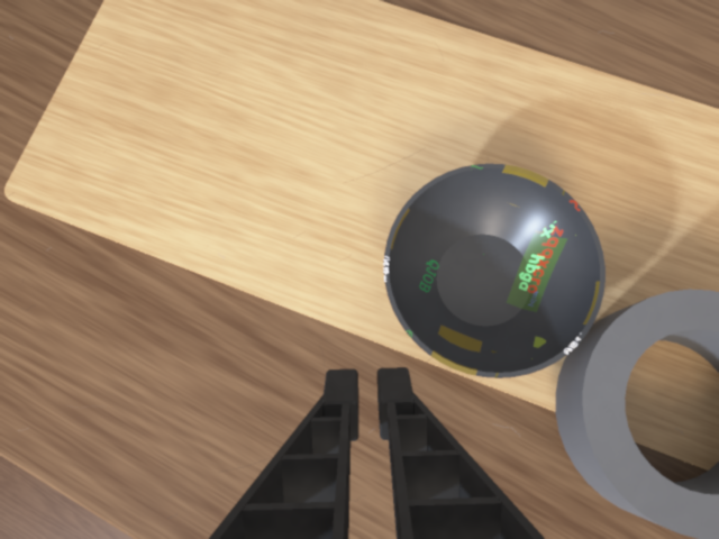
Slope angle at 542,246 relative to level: 41°
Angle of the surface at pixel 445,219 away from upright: 47°
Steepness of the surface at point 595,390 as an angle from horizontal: 0°
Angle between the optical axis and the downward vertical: 13°
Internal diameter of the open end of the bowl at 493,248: 10.9 cm
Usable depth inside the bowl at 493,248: 3.2 cm
